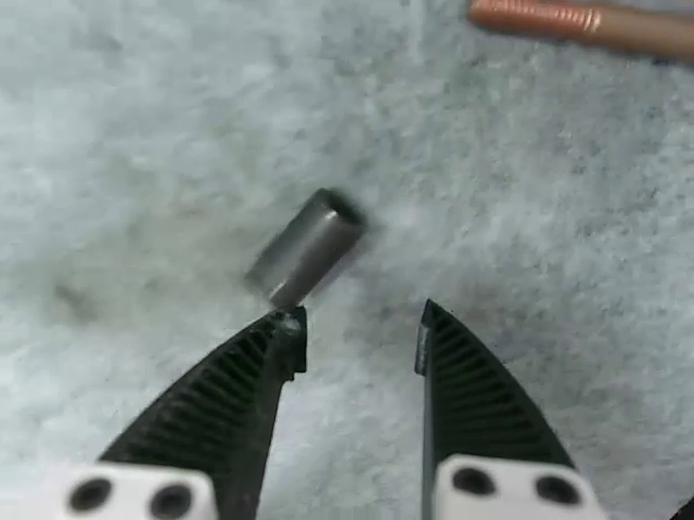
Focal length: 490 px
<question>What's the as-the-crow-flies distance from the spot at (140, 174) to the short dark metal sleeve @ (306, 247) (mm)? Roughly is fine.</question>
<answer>51 millimeters.</answer>
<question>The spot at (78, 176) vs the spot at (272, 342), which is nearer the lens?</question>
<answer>The spot at (272, 342).</answer>
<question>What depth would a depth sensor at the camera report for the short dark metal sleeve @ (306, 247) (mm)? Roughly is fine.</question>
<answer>149 millimeters.</answer>
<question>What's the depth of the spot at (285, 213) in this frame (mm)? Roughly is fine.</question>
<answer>146 millimeters.</answer>
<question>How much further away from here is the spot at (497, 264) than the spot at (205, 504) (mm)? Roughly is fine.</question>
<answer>88 millimeters.</answer>
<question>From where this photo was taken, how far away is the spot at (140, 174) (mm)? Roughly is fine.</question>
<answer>137 millimeters.</answer>
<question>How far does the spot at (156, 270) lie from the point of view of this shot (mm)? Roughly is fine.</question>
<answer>152 millimeters.</answer>
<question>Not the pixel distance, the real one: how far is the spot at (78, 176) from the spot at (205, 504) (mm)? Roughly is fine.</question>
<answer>102 millimeters.</answer>
